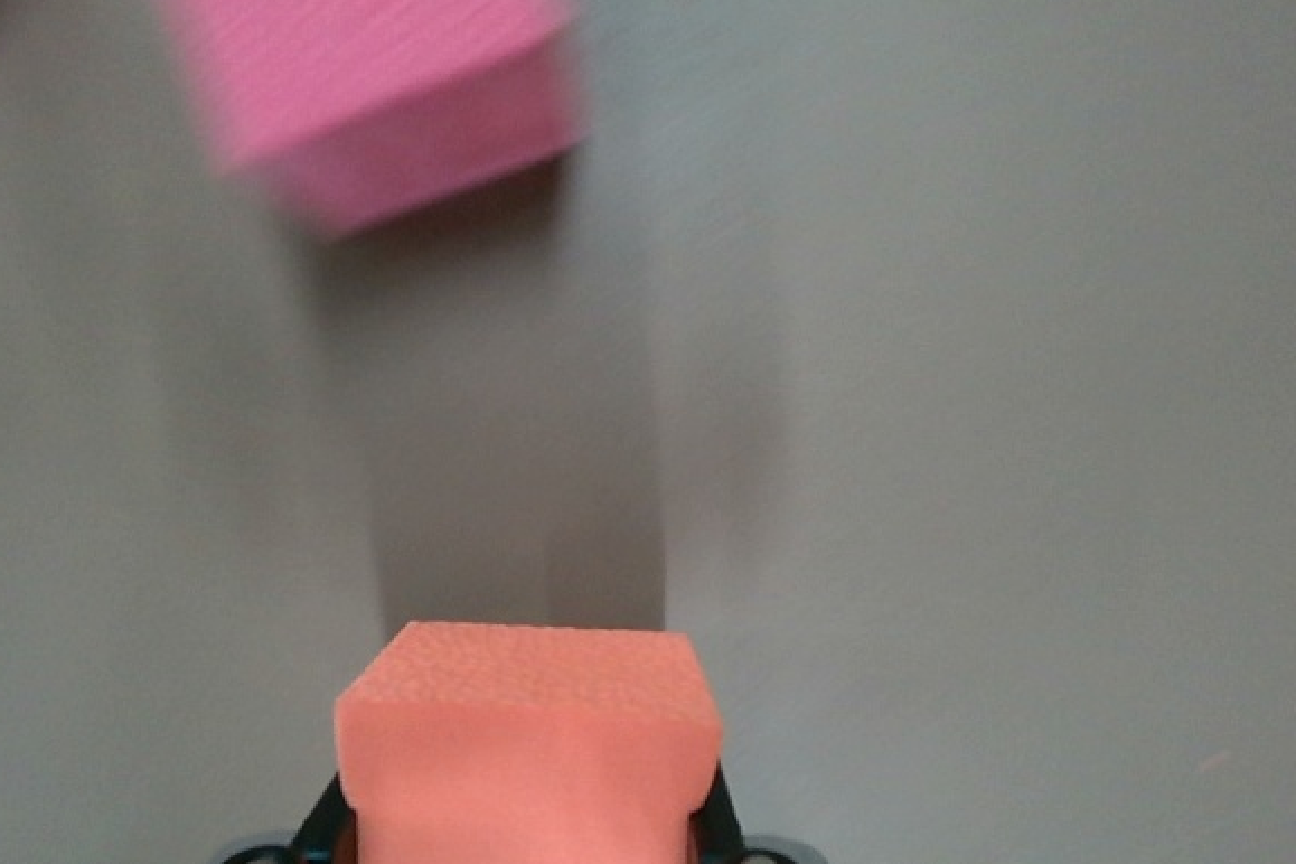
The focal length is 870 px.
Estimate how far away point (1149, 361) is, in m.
0.20
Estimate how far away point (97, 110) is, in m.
0.20
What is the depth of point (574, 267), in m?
0.20
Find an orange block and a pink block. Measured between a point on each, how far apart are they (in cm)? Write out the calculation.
Orange block: pixel (527, 766), depth ~ 12.6 cm
Pink block: pixel (372, 81), depth ~ 14.2 cm
Offset across the image ~ 11.1 cm
Depth offset = 14.2 - 12.6 = 1.6 cm
Straight-line distance = sqrt(offset across the image**2 + depth offset**2) = sqrt(11.1**2 + 1.6**2) = 11.2 cm
